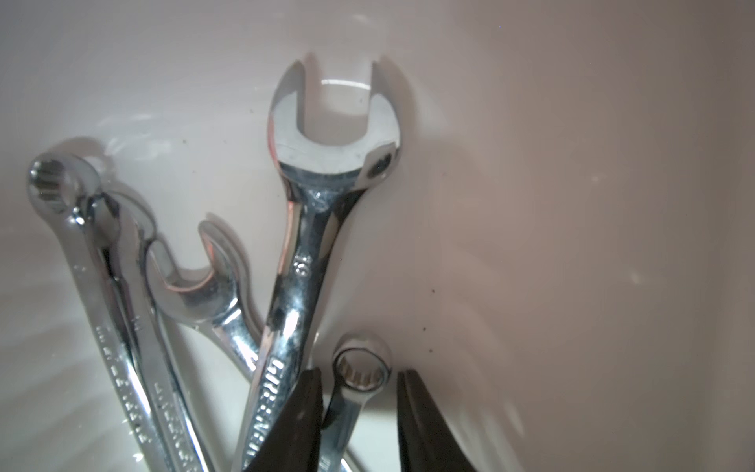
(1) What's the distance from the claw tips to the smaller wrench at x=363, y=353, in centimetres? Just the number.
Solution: 1.1
